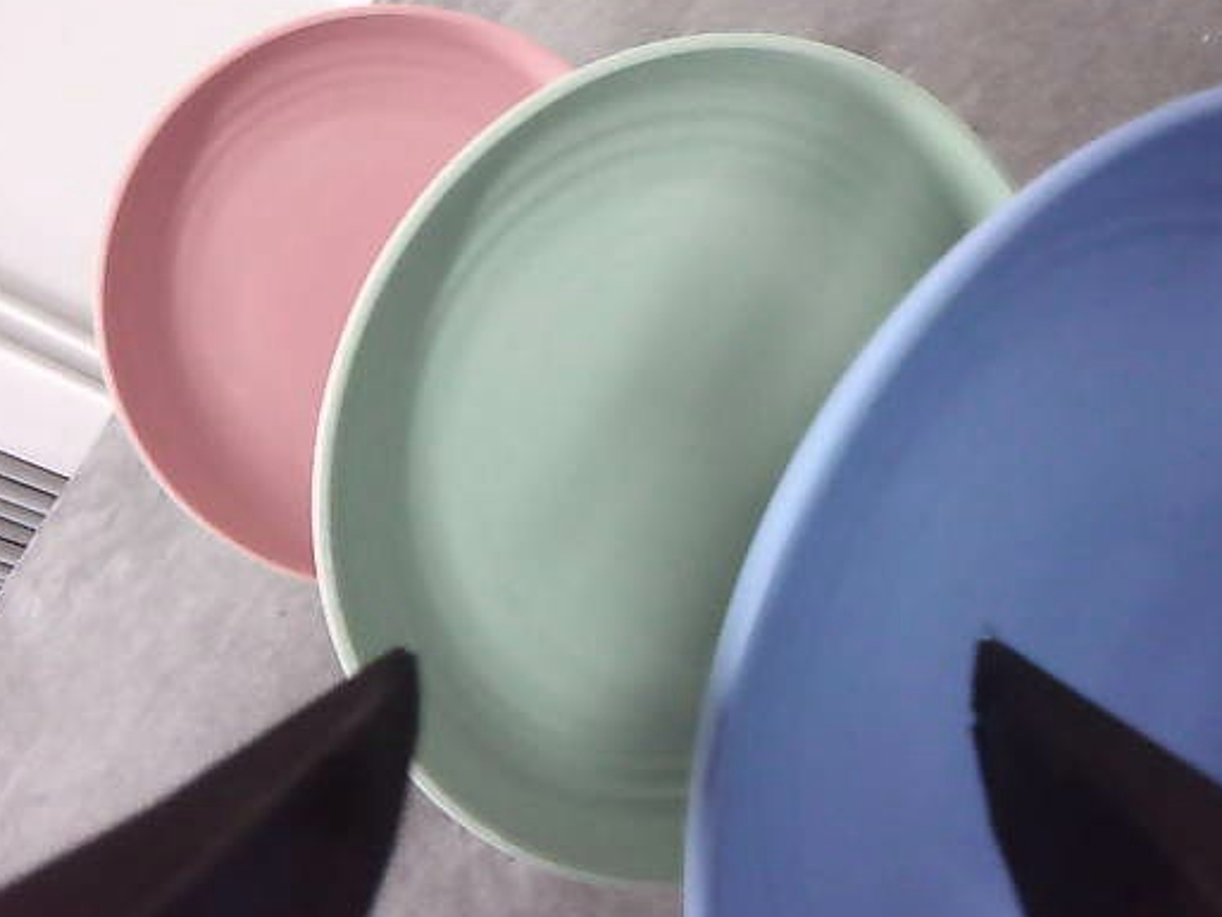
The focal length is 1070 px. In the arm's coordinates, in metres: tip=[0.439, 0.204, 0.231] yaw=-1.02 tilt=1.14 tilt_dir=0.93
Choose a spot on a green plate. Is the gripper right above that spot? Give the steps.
Green plate: at (606, 325)
Where the gripper would land: (763, 715)
Offset right in the picture ≈ -0.057 m
Offset up in the picture ≈ 0.112 m
Picture right, in the arm's axes = (cos(yaw), sin(yaw)) = (cos(-1.02), sin(-1.02)) = (0.523, -0.852)
Picture up, in the arm's axes = (-sin(yaw), cos(yaw)) = (0.852, 0.523)
Move = offset right × picture right + offset up × picture up = -0.057 × (0.523, -0.852) + 0.112 × (0.852, 0.523) = (0.066, 0.107) m
New position = tip + move = (0.439, 0.204) + (0.066, 0.107) = (0.505, 0.311) m
Length of the move = √(0.066² + 0.107²) = 0.126 m
Lined up (within 0.02 m)? 0.126 ≥ 0.02, so no
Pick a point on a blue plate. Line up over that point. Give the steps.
Blue plate: at (1130, 448)
Where the gripper would land: (763, 715)
Offset right in the picture ≈ 0.040 m
Offset up in the picture ≈ 0.048 m
Picture right, in the arm's axes = (cos(yaw), sin(yaw)) = (cos(-1.02), sin(-1.02)) = (0.523, -0.852)
Picture up, in the arm's axes = (-sin(yaw), cos(yaw)) = (0.852, 0.523)
Move = offset right × picture right + offset up × picture up = 0.040 × (0.523, -0.852) + 0.048 × (0.852, 0.523) = (0.062, -0.009) m
New position = tip + move = (0.439, 0.204) + (0.062, -0.009) = (0.501, 0.195) m
Length of the move = √(0.062² + (-0.009)²) = 0.063 m
Already lined up (within 0.02 m)? 0.063 ≥ 0.02, so no
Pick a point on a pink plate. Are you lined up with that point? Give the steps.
Pink plate: at (267, 189)
Where the gripper would land: (763, 715)
Offset right in the picture ≈ -0.188 m
Offset up in the picture ≈ 0.221 m
Picture right, in the arm's axes = (cos(yaw), sin(yaw)) = (cos(-1.02), sin(-1.02)) = (0.523, -0.852)
Picture up, in the arm's axes = (-sin(yaw), cos(yaw)) = (0.852, 0.523)
Move = offset right × picture right + offset up × picture up = -0.188 × (0.523, -0.852) + 0.221 × (0.852, 0.523) = (0.090, 0.276) m
New position = tip + move = (0.439, 0.204) + (0.090, 0.276) = (0.529, 0.480) m
Length of the move = √(0.090² + 0.276²) = 0.290 m
Lined up (within 0.02 m)? 0.290 ≥ 0.02, so no
